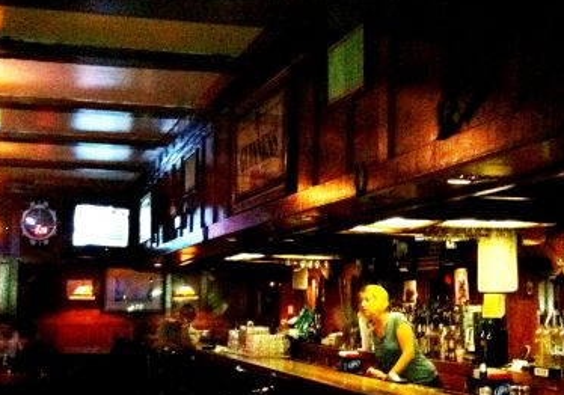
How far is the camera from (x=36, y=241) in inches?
612

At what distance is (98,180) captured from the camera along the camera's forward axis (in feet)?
48.0

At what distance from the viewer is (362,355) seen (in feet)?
34.6

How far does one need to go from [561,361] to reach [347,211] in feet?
9.97

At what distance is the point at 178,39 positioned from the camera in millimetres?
6992

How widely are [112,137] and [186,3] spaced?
18.5 ft

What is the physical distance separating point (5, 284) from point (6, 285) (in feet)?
0.11

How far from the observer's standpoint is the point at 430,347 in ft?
32.2

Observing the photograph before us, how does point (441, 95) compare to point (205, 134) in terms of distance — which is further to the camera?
point (205, 134)

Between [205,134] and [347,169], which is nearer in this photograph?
[347,169]

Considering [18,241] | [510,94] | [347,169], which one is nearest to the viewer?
[510,94]

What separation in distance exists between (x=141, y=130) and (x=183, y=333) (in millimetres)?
4205

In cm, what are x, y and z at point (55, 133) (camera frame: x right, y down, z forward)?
(-254, -72, 1049)

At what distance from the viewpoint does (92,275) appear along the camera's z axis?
640 inches

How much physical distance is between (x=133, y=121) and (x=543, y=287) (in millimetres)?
4527

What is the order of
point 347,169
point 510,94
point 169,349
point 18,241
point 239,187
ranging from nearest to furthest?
point 510,94, point 347,169, point 239,187, point 169,349, point 18,241

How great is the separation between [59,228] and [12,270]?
1012 millimetres

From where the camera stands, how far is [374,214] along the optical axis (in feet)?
18.5

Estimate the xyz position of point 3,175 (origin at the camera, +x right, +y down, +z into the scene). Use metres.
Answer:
(-4.21, -0.33, 14.22)

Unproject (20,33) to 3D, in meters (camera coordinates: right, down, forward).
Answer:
(-1.92, -1.20, 6.84)

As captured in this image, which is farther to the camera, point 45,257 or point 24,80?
point 45,257

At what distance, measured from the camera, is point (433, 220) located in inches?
252

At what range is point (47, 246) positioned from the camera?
1565cm
